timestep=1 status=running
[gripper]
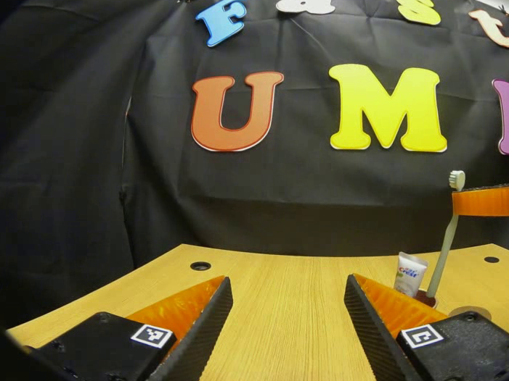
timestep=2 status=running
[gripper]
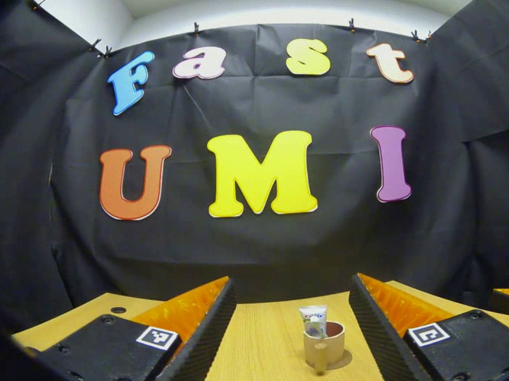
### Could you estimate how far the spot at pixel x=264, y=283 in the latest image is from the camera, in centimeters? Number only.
52.0

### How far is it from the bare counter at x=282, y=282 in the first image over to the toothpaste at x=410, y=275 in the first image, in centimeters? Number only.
28.0

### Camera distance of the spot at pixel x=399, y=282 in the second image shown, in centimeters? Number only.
54.6

